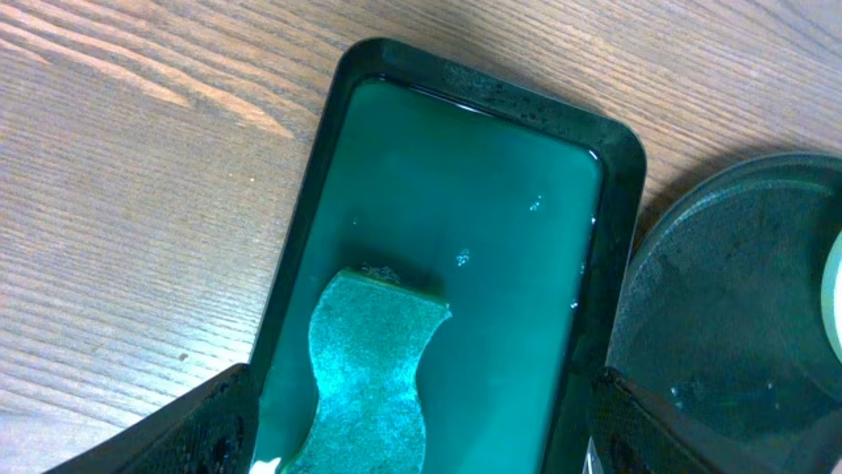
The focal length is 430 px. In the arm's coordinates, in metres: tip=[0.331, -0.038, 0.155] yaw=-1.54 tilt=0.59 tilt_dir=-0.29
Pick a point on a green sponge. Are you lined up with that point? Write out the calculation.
Green sponge: at (375, 321)
Spot straight below the gripper: (368, 325)
Gap right in the picture ≈ 0.004 m
Gap up in the picture ≈ 0.002 m
Picture right, in the arm's axes = (cos(yaw), sin(yaw)) = (cos(-1.54), sin(-1.54)) = (0.031, -1.000)
Picture up, in the arm's axes = (-sin(yaw), cos(yaw)) = (1.000, 0.031)
Move = gap right · picture right + gap up · picture up = 0.004 · (0.031, -1.000) + 0.002 · (1.000, 0.031) = (0.002, -0.004) m
Target = tip + move = (0.331, -0.038) + (0.002, -0.004) = (0.333, -0.042) m
Distance to move = √(0.002² + (-0.004)²) = 0.004 m
Lined up (within 0.02 m)? 0.004 < 0.02, so yes
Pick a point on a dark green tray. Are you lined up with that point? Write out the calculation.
Dark green tray: at (507, 107)
Spot straight below the gripper: (368, 325)
Gap right in the picture ≈ 0.083 m
Gap up in the picture ≈ 0.130 m
Picture right, in the arm's axes = (cos(yaw), sin(yaw)) = (cos(-1.54), sin(-1.54)) = (0.031, -1.000)
Picture up, in the arm's axes = (-sin(yaw), cos(yaw)) = (1.000, 0.031)
Move = gap right · picture right + gap up · picture up = 0.083 · (0.031, -1.000) + 0.130 · (1.000, 0.031) = (0.133, -0.079) m
Target = tip + move = (0.331, -0.038) + (0.133, -0.079) = (0.464, -0.117) m
Distance to move = √(0.133² + (-0.079)²) = 0.155 m
Lined up (within 0.02 m)? 0.155 ≥ 0.02, so no
